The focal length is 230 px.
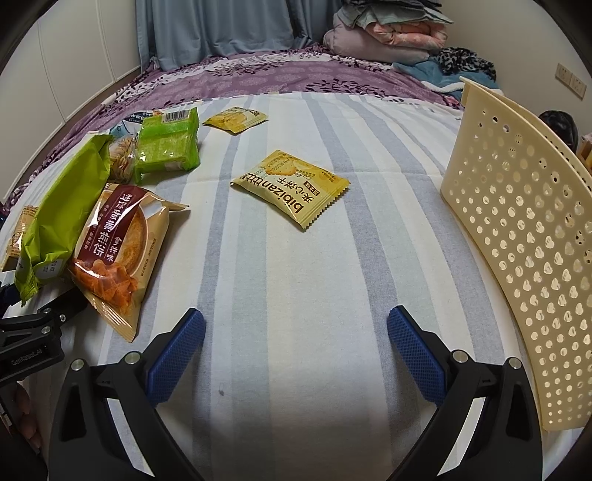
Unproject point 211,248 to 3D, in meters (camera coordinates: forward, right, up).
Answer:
(0.140, -0.054, -0.003)

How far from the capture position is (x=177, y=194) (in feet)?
0.567

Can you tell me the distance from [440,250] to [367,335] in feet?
0.271

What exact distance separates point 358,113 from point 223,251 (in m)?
0.277

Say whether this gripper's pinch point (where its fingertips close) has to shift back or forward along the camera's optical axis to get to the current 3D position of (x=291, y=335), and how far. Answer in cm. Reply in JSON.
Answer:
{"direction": "back", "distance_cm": 2.1}

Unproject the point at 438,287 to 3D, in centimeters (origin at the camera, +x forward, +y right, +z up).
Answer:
(12.1, 9.0, -2.7)

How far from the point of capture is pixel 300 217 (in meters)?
0.147

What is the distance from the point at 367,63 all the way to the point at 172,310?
3.946 feet

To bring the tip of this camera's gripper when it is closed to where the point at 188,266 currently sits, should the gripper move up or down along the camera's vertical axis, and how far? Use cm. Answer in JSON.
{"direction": "up", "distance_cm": 2.3}

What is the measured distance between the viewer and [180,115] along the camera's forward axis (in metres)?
0.174

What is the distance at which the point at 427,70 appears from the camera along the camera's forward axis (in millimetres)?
750

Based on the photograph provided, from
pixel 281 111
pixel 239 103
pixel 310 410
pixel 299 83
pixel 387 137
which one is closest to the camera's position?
pixel 310 410

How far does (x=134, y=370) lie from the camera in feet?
0.179

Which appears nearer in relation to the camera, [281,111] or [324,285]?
[324,285]

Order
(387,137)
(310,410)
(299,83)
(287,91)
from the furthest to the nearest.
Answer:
(299,83) → (287,91) → (387,137) → (310,410)

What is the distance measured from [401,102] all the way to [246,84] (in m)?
0.486

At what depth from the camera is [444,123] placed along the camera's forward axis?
31.0cm

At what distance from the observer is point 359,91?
56.5cm

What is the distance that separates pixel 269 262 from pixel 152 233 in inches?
3.08

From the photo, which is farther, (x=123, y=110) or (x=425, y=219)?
(x=123, y=110)

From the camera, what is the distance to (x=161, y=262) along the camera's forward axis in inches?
5.28

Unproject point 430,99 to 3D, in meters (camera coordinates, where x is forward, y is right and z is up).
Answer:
(0.602, 0.495, 0.532)

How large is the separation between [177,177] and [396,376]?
0.743ft

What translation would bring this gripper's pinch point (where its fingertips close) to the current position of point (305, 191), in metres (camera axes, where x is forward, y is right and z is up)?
(0.027, 0.006, 0.073)

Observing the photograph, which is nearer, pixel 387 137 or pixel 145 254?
pixel 145 254

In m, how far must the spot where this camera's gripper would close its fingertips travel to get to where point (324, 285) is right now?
0.021

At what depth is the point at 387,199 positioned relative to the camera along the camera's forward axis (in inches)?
6.44
